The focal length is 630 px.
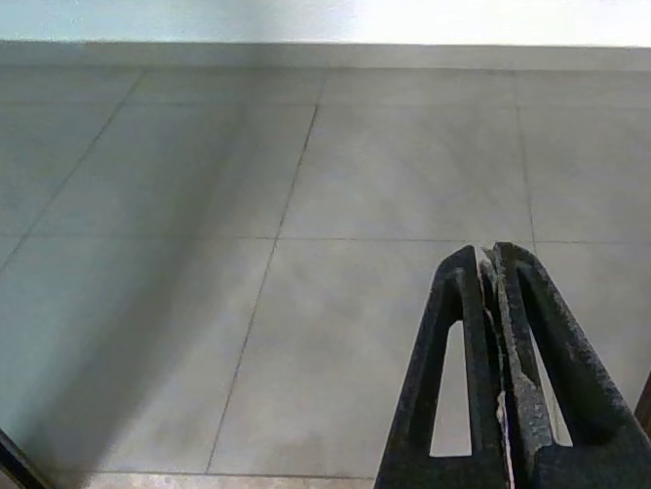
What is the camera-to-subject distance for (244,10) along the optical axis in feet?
7.165

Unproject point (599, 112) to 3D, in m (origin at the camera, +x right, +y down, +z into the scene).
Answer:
(0.802, -0.390, 1.759)

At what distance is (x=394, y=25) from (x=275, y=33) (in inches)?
15.95

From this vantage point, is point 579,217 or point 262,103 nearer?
point 579,217

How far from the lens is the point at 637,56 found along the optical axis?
1917 mm

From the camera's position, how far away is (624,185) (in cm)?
151.9

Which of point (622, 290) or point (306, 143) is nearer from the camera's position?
point (622, 290)

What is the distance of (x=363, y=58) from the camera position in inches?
83.57

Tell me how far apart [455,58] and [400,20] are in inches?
8.47

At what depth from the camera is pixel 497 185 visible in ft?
5.195

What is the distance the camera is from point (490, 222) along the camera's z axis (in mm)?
1495

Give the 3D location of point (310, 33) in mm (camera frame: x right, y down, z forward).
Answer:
(-38, -700, 2181)

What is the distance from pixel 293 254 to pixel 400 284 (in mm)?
273

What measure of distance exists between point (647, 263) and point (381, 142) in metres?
0.800

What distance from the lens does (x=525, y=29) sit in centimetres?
198.7

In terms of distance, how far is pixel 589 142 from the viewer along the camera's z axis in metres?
1.660

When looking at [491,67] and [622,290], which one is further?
[491,67]

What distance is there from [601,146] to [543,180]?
0.749 feet

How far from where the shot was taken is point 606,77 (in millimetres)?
1881

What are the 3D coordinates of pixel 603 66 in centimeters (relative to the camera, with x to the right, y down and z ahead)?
(88.4, -57.0, 191.4)

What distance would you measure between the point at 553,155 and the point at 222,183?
2.910 feet
